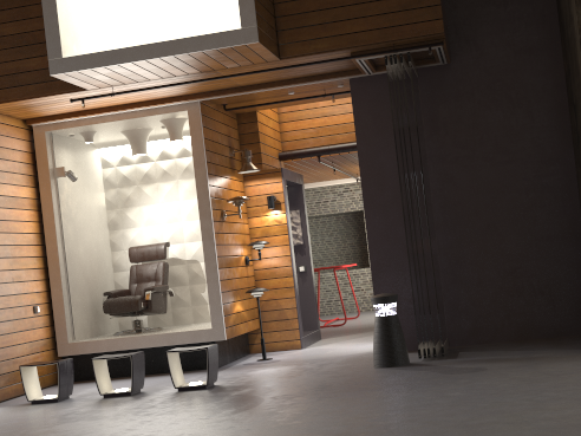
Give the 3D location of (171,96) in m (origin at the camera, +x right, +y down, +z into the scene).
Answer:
(-1.31, -1.34, 11.55)

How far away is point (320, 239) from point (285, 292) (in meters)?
8.84

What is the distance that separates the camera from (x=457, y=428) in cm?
611

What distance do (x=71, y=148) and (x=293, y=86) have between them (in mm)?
2927

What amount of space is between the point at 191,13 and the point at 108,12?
34.9 inches

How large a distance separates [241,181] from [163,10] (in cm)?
275

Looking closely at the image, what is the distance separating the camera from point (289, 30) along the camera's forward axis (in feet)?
33.6

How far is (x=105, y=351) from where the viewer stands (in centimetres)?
1187

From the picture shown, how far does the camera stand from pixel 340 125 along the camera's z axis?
47.8 ft

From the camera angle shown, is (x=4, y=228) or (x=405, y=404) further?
(x=4, y=228)

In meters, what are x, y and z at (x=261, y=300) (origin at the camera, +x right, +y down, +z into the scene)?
(-0.37, 1.05, 13.29)

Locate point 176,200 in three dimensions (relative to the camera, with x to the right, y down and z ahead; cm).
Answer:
(-147, -23, 1350)

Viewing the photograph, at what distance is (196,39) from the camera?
372 inches

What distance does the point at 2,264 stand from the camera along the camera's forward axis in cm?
1101

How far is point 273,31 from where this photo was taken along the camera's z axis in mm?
10123

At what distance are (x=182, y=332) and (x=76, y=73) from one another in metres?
3.34

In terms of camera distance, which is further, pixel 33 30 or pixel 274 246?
pixel 274 246

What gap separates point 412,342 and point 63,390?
148 inches

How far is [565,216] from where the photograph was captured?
11.1 metres

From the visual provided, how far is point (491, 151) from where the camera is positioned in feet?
36.8

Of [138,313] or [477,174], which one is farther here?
[138,313]

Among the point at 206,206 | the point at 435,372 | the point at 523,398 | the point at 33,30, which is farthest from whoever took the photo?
the point at 206,206

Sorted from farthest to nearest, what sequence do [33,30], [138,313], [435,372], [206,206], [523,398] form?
[138,313] > [206,206] > [33,30] > [435,372] > [523,398]
